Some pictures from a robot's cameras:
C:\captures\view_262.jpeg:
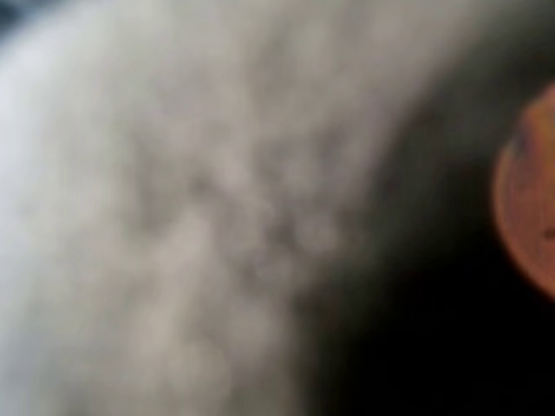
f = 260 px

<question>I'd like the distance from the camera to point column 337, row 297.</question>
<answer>8.6 cm</answer>
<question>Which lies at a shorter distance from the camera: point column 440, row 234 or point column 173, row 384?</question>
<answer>Point column 440, row 234</answer>
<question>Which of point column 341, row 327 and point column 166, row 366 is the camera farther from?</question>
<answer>Point column 166, row 366</answer>
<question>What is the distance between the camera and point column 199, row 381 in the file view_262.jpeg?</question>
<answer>13.4 cm</answer>
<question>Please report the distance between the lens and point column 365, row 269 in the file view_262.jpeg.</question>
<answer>8.7 cm</answer>
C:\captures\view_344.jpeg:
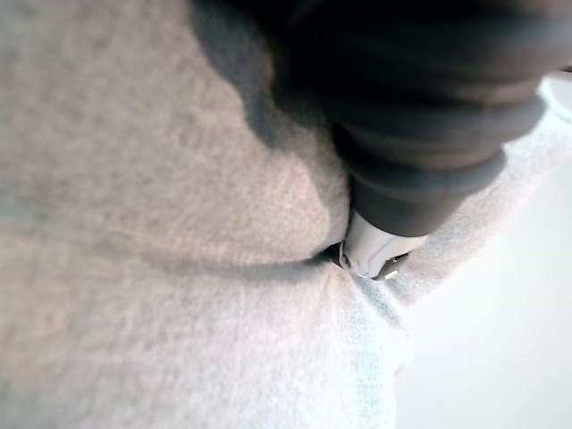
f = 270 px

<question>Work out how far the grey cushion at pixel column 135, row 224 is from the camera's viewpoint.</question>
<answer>5.7 cm</answer>
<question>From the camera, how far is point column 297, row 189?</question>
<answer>7.5 cm</answer>
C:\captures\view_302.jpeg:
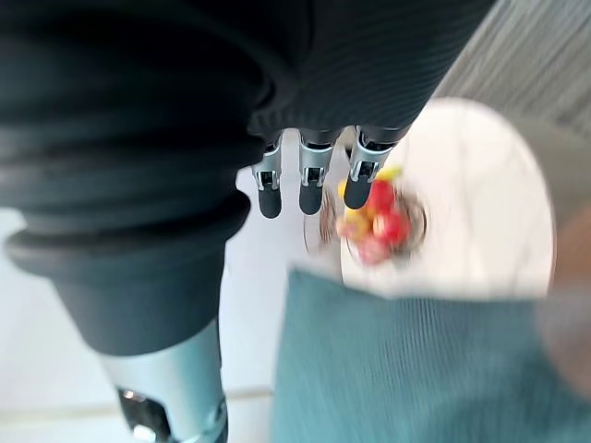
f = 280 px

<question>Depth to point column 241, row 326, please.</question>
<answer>80.5 cm</answer>
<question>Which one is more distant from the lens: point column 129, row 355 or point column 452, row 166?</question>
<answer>Point column 452, row 166</answer>
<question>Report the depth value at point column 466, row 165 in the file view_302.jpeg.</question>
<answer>44.9 cm</answer>
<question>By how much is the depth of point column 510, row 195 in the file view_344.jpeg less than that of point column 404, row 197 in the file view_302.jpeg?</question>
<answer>50.6 cm</answer>
